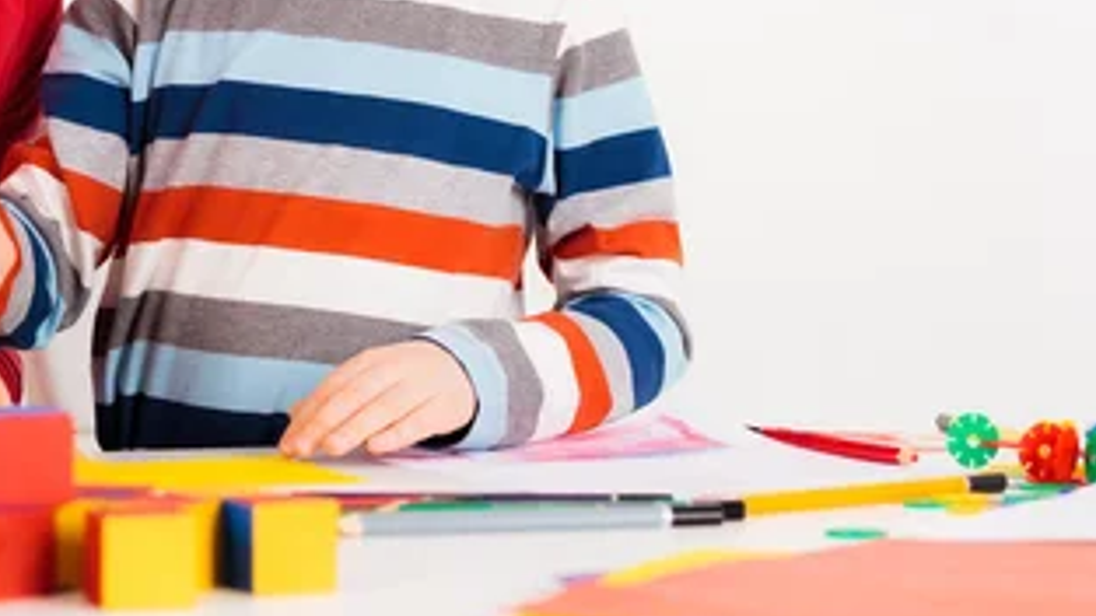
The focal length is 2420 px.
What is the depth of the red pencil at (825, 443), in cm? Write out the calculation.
Edge pixels: (757, 436), (920, 448)
Actual span parallel to the image plane ≈ 8.1 cm
Span in pixels = √((920 − 757)² + (448 − 436)²) = 163 px
Distance = focal length × actual span / span in pixels = 2420 × 8.1 / 163 = 120.3 cm
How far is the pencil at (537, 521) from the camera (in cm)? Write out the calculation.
Edge pixels: (343, 526), (725, 514)
Actual span parallel to the image plane ≈ 14.4 cm
Span in pixels = √((725 − 343)² + (526 − 514)²) = 382 px
Distance = focal length × actual span / span in pixels = 2420 × 14.4 / 382 = 91.2 cm
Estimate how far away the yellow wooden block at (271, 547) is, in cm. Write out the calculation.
Edge pixels: (217, 547), (338, 547)
Actual span parallel to the image plane ≈ 3.8 cm
Span in pixels = 338 − 217 = 121 px
Distance = focal length × actual span / span in pixels = 2420 × 3.8 / 121 = 76.0 cm
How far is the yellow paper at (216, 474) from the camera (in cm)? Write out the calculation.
Edge pixels: (74, 474), (355, 474)
Actual span parallel to the image plane ≈ 12.0 cm
Span in pixels = 355 − 74 = 281 px
Distance = focal length × actual span / span in pixels = 2420 × 12.0 / 281 = 103.3 cm
